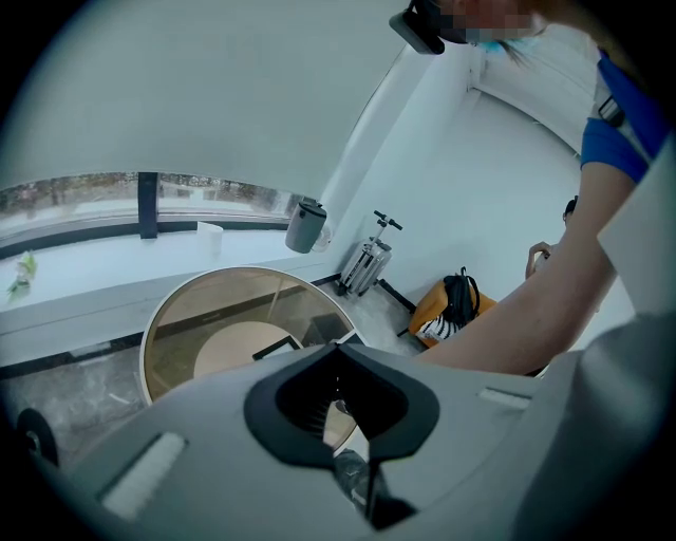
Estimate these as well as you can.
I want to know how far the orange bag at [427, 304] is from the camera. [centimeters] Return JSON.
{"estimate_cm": 131.0}

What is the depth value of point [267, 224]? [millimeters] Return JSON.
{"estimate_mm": 975}

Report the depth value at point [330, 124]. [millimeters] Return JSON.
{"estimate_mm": 701}

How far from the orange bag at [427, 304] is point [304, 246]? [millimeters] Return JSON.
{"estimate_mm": 1164}

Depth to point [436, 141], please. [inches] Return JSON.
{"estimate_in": 49.9}

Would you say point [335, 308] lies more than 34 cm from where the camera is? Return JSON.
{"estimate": true}

